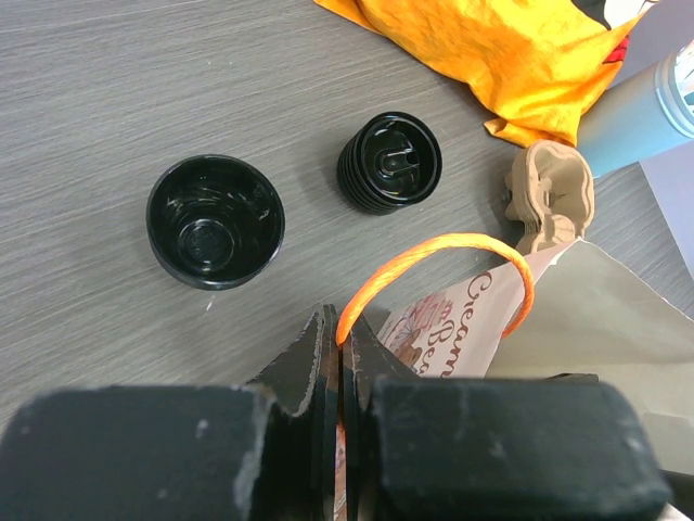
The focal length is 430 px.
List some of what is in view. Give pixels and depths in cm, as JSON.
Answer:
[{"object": "open black cup", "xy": [214, 220], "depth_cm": 35.9}]

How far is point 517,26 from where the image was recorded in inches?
17.37

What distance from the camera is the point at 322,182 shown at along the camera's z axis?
0.449m

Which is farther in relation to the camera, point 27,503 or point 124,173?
point 124,173

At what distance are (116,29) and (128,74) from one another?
0.147 feet

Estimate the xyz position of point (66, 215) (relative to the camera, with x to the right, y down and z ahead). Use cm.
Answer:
(-23.7, -4.0, 35.5)

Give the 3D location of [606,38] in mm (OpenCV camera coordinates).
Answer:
(295, -255, 479)

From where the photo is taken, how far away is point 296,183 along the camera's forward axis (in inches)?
17.26

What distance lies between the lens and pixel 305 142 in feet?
1.474

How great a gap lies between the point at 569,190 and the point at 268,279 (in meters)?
0.385

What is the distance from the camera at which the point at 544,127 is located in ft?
1.758

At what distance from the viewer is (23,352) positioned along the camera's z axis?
1.077ft

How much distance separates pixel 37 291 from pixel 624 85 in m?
0.663

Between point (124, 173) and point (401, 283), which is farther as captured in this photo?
point (401, 283)

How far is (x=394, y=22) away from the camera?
1.558ft

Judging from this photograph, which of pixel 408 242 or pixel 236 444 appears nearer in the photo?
pixel 236 444

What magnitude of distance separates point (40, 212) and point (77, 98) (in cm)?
10.8

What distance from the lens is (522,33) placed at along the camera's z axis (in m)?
0.443
